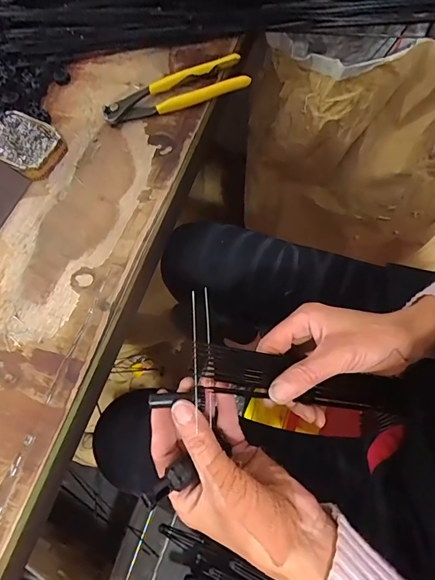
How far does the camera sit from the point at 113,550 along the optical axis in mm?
885

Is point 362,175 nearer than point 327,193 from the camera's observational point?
Yes

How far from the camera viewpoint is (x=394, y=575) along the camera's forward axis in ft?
0.840

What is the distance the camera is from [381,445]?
0.391 meters

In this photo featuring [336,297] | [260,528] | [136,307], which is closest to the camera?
[260,528]

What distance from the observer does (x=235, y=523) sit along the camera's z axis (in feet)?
0.766

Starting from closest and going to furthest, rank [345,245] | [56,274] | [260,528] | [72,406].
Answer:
[260,528], [72,406], [56,274], [345,245]

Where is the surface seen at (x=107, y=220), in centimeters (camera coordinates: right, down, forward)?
(-11.4, -7.2, 39.1)

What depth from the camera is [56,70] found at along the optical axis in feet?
1.500

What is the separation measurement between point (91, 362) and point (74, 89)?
13.02 inches

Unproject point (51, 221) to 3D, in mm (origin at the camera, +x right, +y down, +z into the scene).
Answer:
(-173, -71, 395)

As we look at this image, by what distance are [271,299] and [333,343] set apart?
0.506ft

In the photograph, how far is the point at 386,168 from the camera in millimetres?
553

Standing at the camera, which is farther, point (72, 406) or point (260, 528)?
point (72, 406)

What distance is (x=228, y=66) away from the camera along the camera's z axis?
431 mm

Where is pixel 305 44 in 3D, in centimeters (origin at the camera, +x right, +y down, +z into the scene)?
(12.8, -35.8, 55.3)

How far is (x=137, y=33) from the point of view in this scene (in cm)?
45.6

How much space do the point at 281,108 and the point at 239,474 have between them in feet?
1.624

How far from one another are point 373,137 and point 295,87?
0.129 m

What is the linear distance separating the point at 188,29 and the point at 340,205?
1.166ft

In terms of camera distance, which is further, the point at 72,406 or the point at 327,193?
the point at 327,193

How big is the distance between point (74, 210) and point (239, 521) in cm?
32.4

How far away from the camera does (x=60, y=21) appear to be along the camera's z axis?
45.4cm
